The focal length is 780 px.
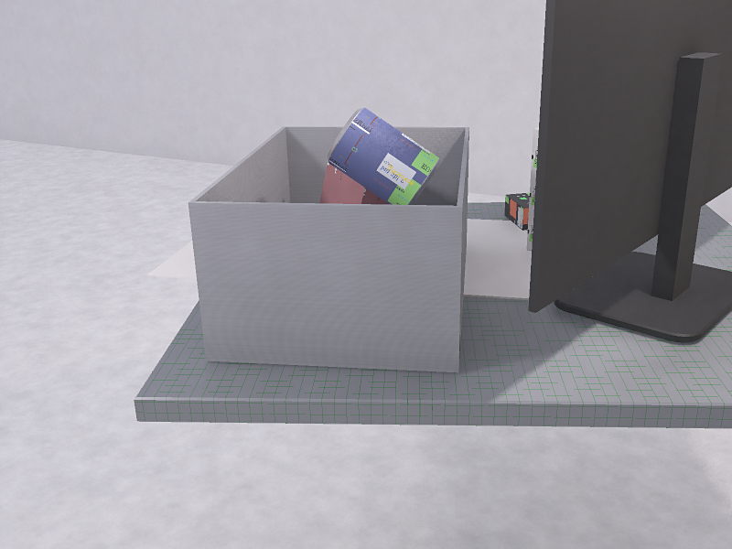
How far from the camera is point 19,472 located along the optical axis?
5.390 ft

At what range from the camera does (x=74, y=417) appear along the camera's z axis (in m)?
1.84

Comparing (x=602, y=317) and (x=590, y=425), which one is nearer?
(x=590, y=425)

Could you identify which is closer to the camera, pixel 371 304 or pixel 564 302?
pixel 371 304

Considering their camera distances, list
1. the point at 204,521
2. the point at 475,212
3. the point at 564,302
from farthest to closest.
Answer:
1. the point at 204,521
2. the point at 475,212
3. the point at 564,302

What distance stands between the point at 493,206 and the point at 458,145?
0.864 feet

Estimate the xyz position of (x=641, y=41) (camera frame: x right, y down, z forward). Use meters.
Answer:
(0.260, -0.220, 0.732)

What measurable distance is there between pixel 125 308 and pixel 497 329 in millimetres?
1813

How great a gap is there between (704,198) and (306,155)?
1.732ft

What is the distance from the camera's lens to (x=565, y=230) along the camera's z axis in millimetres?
700

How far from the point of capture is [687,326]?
829mm

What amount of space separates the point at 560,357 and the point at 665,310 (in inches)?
6.25

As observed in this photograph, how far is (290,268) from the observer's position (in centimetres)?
75.1

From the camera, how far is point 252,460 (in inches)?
65.45

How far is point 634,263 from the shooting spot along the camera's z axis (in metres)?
1.01

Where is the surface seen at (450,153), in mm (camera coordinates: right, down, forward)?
(116, -167, 1066)

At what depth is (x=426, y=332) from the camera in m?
0.76
